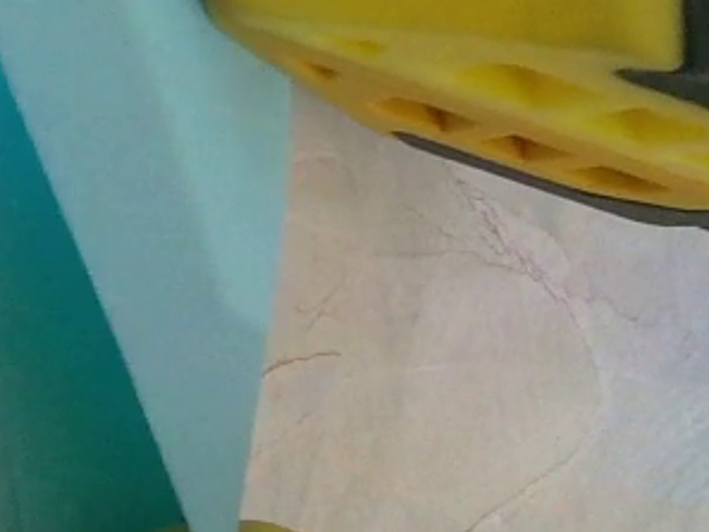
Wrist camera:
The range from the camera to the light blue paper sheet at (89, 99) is 8 cm.
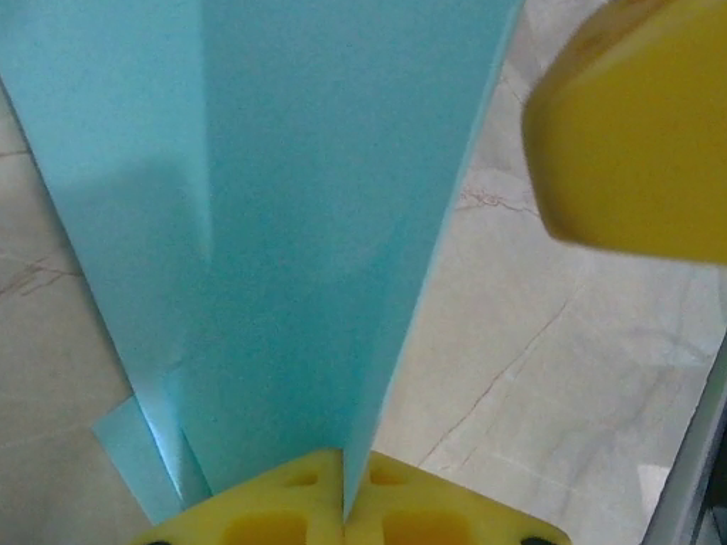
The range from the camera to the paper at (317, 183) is 10 cm.
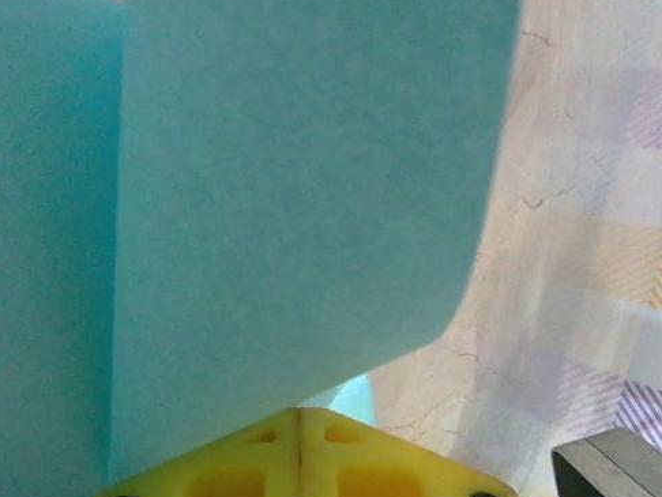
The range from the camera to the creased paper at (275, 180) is 6 cm.
